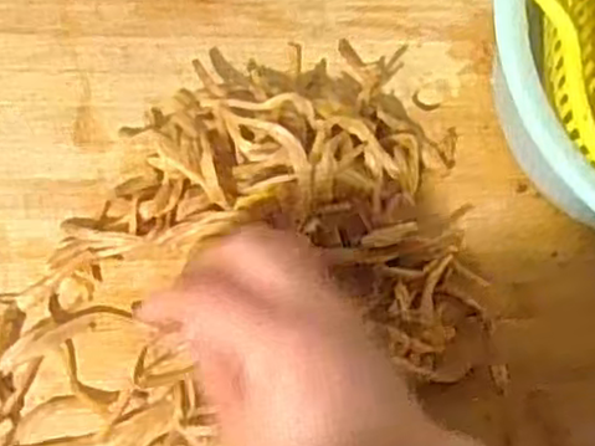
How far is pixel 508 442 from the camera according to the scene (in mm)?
428

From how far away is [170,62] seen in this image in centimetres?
44.5

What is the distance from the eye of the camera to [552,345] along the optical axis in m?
0.447

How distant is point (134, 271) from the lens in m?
0.414

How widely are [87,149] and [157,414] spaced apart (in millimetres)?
135

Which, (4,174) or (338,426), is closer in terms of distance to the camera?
(338,426)

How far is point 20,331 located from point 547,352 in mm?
267

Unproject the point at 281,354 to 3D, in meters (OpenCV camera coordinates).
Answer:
(-0.006, 0.048, 0.309)

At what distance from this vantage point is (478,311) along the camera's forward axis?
43.8cm

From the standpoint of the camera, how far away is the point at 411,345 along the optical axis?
1.364ft

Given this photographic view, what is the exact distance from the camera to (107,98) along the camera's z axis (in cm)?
43.1

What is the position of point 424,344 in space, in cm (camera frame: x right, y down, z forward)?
(6.1, 6.0, 41.5)

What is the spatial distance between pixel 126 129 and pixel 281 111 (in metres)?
0.079

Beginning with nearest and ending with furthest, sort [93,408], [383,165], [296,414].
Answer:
[296,414] → [93,408] → [383,165]

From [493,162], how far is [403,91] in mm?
61

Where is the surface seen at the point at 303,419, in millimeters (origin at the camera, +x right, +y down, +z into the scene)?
(2, 72, 305)

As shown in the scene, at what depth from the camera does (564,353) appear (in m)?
0.449

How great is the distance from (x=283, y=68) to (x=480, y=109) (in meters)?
0.106

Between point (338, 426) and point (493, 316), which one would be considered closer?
point (338, 426)

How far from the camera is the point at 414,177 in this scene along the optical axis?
0.446 meters

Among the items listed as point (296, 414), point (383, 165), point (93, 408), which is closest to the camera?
point (296, 414)

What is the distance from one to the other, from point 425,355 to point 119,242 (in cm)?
15.8

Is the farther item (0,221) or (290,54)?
(290,54)
